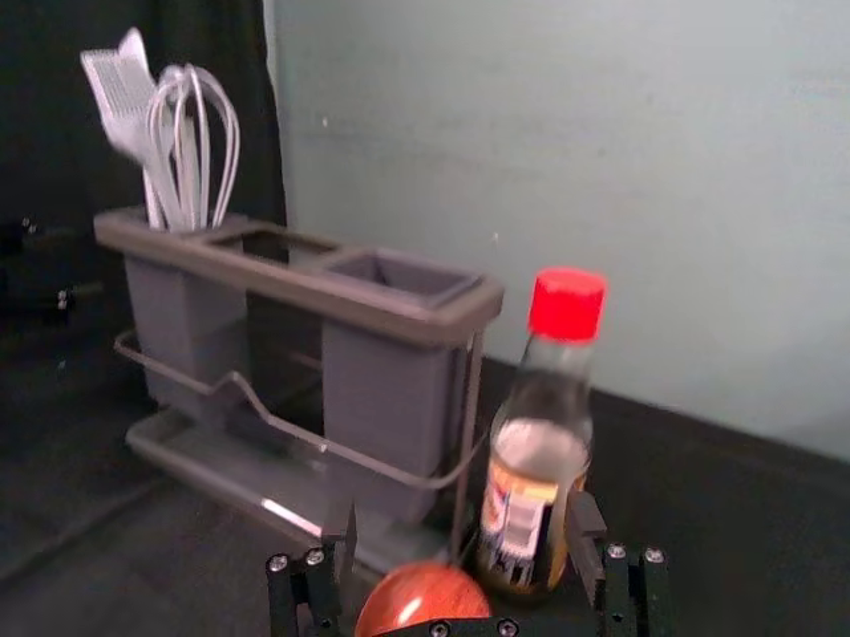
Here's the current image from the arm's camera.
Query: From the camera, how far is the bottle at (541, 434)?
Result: 23.1cm
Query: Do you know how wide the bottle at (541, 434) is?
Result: 4.6cm
